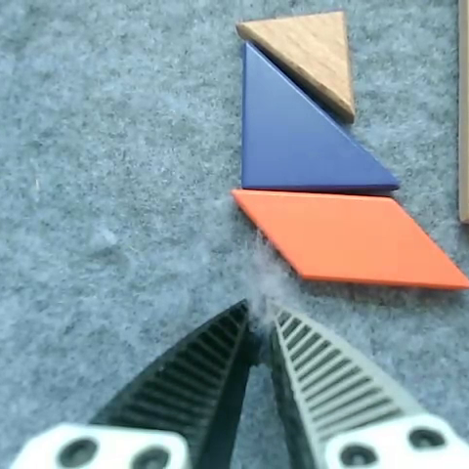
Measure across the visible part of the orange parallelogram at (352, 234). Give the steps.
Physical size ≈ 2.5 cm
Opposite edges: (349, 281), (355, 196)
Apparent size = √((355 − 349)² + (281 − 196)²) = 85 px
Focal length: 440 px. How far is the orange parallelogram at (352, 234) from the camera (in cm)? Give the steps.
Depth = focal length × physical size ÷ apparent size = 440 × 2.5 ÷ 85 = 12.9 cm
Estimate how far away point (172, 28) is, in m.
0.146
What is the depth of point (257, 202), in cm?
12.9
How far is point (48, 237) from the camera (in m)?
0.140
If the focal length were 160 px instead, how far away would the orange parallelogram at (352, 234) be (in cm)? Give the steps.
Depth = focal length × physical size ÷ apparent size = 160 × 2.5 ÷ 85 = 4.7 cm
